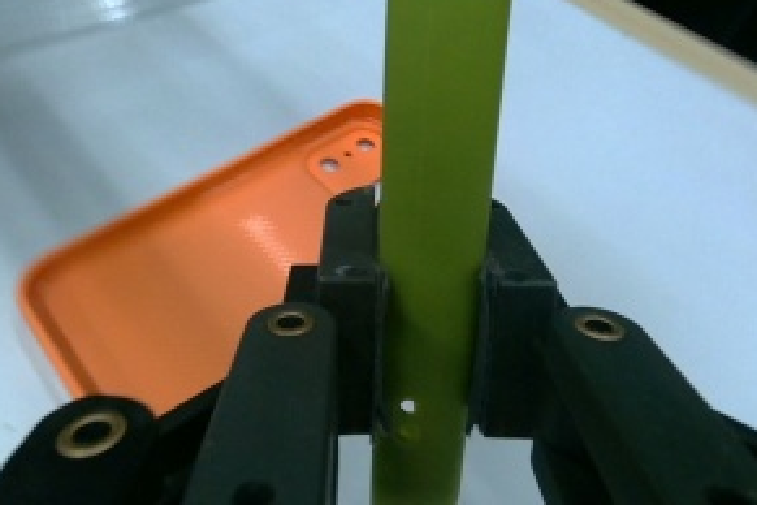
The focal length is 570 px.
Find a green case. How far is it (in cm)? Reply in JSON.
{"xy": [443, 141], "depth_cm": 7.1}
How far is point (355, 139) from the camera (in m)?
0.24
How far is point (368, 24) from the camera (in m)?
0.31
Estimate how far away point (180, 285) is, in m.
0.18
